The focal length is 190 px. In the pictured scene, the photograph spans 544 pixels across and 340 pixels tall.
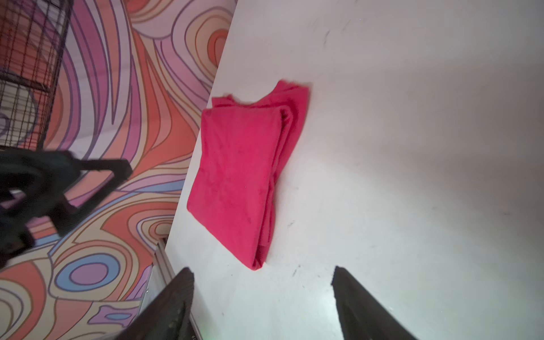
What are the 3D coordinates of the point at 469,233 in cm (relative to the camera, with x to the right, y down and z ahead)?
(15.2, 4.5, 13.9)

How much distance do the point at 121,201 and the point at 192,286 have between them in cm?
49.8

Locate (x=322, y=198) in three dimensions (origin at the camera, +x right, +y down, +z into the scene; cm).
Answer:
(7.1, 3.4, 22.5)

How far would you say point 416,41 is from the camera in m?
0.18

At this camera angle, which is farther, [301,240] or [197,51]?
[197,51]

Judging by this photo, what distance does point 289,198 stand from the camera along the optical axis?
259mm

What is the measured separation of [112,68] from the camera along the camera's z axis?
0.41 m

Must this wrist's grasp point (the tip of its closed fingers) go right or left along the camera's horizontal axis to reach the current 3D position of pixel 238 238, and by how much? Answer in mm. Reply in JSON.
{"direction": "left", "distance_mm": 35}

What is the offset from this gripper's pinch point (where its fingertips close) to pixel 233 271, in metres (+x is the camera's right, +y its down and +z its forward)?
(-0.047, 0.109, 0.220)

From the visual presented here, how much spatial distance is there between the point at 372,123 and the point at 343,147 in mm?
36

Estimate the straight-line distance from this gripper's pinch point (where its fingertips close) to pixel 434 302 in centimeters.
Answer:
15.0

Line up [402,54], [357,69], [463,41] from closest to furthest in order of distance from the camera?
[463,41]
[402,54]
[357,69]

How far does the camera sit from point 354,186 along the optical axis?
7.94 inches

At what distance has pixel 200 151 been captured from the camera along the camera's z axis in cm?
47.2

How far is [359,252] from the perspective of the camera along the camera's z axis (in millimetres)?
188

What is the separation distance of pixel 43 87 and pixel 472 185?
63.0 cm

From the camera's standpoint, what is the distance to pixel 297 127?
0.862ft

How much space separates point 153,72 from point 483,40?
542 millimetres

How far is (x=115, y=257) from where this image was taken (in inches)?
19.91

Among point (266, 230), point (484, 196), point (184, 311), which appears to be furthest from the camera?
point (266, 230)

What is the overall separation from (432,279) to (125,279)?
2.237ft

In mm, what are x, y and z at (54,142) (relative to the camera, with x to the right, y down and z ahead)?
(-421, -49, 384)

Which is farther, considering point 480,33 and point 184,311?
point 480,33

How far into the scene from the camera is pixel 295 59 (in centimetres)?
29.6

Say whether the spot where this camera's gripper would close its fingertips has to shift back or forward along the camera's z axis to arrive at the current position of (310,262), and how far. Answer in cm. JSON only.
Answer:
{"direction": "forward", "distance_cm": 12.8}

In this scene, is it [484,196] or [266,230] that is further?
[266,230]

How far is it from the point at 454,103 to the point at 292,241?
20.3 centimetres
